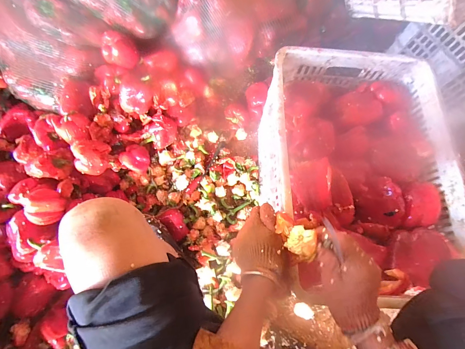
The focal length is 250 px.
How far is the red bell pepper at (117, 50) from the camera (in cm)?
70.9
